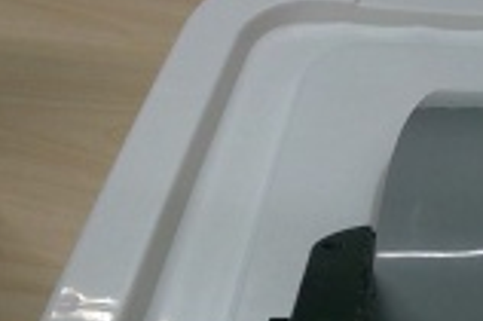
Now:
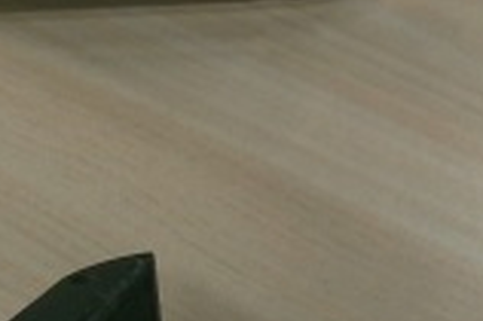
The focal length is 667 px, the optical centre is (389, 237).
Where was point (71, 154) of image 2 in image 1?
out of view
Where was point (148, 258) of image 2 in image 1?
on the gripper
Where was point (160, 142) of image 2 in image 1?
out of view
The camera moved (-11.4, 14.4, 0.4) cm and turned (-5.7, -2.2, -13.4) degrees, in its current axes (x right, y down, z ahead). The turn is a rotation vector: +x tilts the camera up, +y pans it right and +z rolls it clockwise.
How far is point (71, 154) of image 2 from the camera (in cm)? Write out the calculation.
In image 1: out of view, so can't triangulate
Estimated depth ≈ 12.8 cm
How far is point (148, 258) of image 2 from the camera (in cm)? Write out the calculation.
In image 1: it moves with the camera, so can't triangulate
Estimated depth ≈ 8.2 cm
